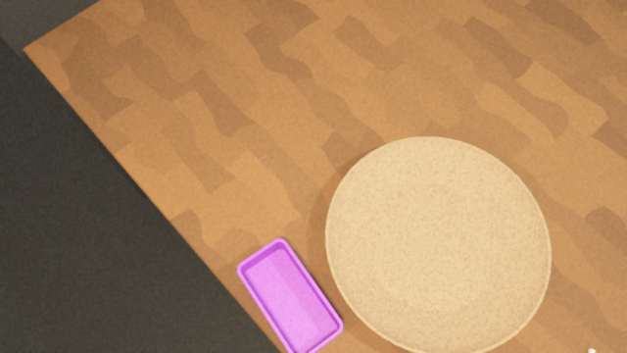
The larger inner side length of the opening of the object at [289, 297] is 4.6 inches.
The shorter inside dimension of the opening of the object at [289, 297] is 2.3 inches.
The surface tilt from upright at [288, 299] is 90 deg.
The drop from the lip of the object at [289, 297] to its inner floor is 1.3 inches.
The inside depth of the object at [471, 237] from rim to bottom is 1.2 inches.
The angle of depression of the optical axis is 68 deg.
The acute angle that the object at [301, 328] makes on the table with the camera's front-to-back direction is 39 deg.
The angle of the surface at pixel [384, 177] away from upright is 63 deg.
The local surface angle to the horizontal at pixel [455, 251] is 0 deg.
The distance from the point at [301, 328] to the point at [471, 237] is 9.2 inches.
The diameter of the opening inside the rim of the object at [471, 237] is 10.1 inches.
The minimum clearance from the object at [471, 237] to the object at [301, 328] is 0.7 inches.
